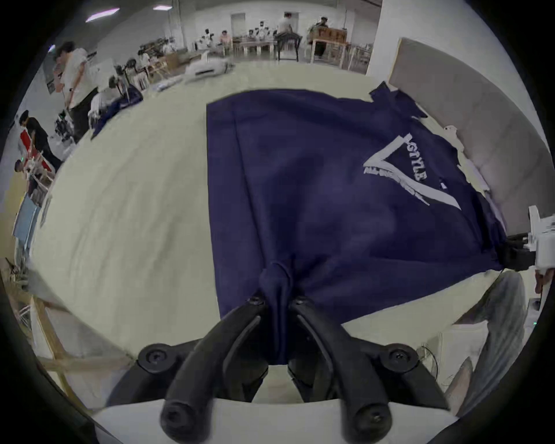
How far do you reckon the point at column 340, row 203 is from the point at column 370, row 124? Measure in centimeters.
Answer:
17 centimeters
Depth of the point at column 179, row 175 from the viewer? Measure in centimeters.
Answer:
19 centimeters
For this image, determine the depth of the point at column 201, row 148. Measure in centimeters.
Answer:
21 centimeters
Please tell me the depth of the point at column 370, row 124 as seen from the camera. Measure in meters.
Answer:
0.21 meters
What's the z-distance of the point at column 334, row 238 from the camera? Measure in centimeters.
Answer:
16 centimeters
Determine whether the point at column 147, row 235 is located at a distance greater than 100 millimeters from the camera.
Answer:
yes
